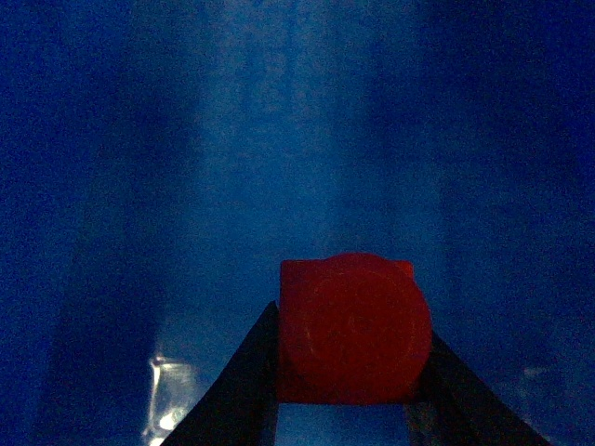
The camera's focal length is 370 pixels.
How much is the width of the red block at <356, 324>?
=> 3.0 cm.
